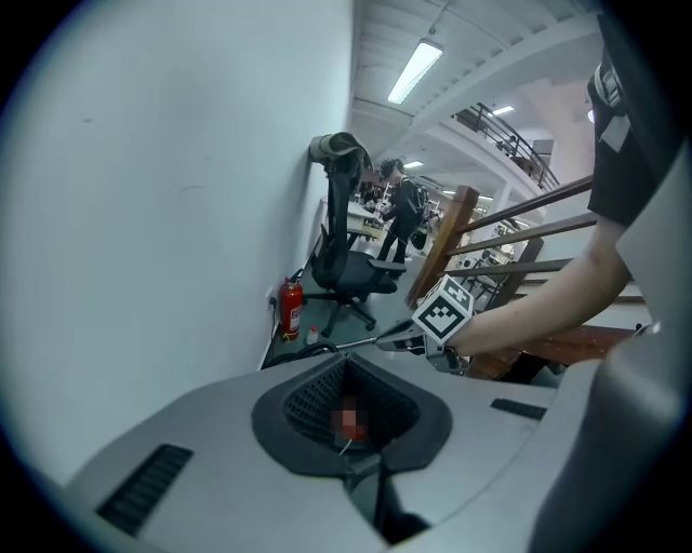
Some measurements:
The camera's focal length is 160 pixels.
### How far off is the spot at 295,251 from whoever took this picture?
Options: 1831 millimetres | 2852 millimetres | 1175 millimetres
1175 millimetres

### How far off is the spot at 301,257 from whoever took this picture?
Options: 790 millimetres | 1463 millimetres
1463 millimetres

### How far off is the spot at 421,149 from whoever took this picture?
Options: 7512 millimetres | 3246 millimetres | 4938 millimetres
3246 millimetres

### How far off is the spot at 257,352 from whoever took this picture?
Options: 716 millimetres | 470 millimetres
716 millimetres

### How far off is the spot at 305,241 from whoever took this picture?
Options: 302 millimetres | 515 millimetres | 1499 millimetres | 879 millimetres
1499 millimetres

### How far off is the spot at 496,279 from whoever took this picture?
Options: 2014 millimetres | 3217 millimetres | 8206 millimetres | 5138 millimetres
2014 millimetres

